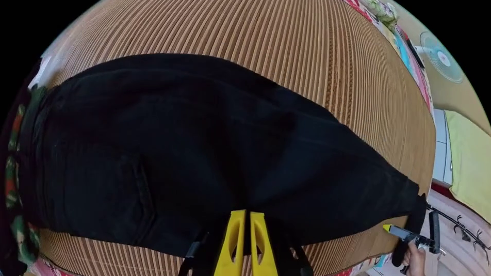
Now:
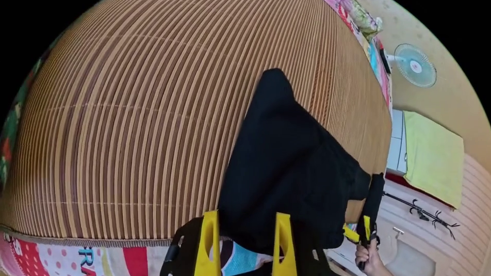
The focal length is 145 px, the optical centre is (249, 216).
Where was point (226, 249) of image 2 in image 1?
out of view
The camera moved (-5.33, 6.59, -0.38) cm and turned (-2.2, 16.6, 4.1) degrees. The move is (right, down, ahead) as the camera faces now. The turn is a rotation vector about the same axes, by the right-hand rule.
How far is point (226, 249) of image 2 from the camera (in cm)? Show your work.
Same point in image 1: out of view, so can't triangulate
Estimated depth ≈ 19.9 cm
